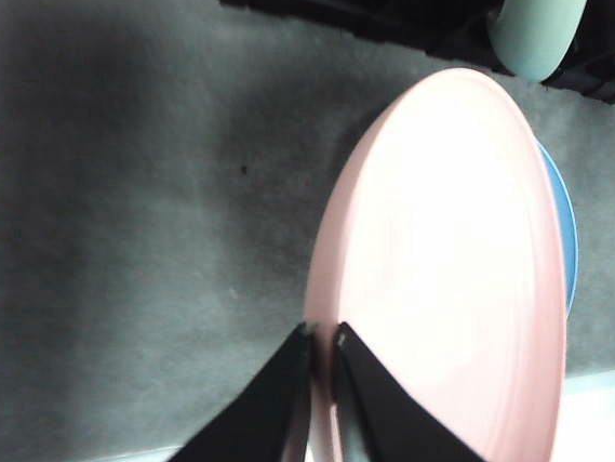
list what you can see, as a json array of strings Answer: ["pale pink dish", "blue round object", "pale green object", "black rack-like object", "dark grey surface", "dark gripper fingers"]
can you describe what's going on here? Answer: a dark gripper at the bottom of the view is at the rim of a pale pink dish, over a dark grey surface. a bit of something blue peeks out from behind the dish. there's also a pale green object by a black rack-like thing along the top.
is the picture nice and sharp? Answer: not really, it's a bit soft and grainy, and the gripper tips look blurry.
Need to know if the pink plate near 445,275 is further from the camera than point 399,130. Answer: yes
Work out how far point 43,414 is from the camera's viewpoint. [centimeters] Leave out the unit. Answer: 24.2
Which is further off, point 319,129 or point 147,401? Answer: point 319,129
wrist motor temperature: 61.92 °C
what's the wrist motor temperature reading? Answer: 61.92 °C
